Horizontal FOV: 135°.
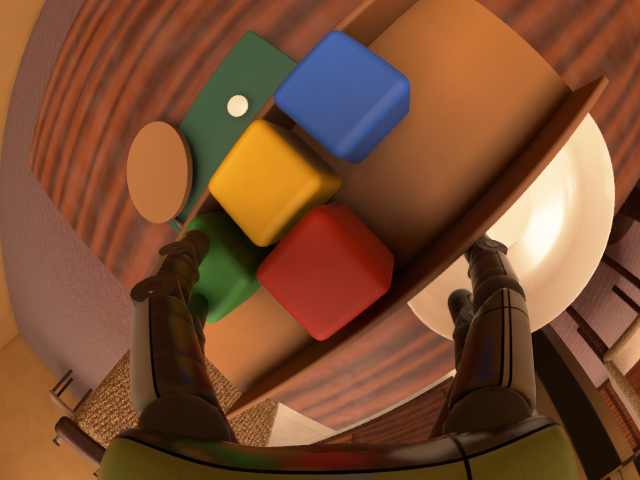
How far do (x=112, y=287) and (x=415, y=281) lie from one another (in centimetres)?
193.2

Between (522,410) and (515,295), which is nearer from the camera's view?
(522,410)

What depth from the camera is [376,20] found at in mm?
113

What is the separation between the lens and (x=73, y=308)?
1610 millimetres

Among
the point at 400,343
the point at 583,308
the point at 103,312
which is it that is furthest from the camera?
the point at 103,312

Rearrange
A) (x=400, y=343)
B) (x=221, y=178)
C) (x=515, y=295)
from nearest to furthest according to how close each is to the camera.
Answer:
(x=515, y=295) → (x=221, y=178) → (x=400, y=343)

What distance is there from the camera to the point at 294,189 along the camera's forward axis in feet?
0.379

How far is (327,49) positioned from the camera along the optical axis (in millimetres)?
98

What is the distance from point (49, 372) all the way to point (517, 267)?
588.4cm

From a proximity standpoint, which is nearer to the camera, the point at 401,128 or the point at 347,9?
the point at 401,128

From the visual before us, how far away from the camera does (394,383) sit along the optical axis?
1.235ft

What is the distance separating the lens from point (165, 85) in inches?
9.65

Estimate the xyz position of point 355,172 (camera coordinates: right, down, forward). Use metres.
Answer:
(0.021, -0.039, 0.153)

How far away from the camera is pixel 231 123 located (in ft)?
0.817

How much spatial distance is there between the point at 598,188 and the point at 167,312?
1.183 feet

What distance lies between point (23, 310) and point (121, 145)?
4.296m

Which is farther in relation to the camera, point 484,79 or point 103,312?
point 103,312

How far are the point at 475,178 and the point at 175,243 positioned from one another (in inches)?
6.23

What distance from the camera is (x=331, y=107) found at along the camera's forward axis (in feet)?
0.339

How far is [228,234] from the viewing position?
0.146 metres

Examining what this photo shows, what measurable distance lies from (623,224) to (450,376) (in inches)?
54.77

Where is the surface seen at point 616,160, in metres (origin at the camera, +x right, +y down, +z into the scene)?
(0.419, -0.112, 0.202)

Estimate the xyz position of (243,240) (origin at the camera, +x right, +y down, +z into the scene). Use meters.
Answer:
(-0.044, 0.000, 0.152)
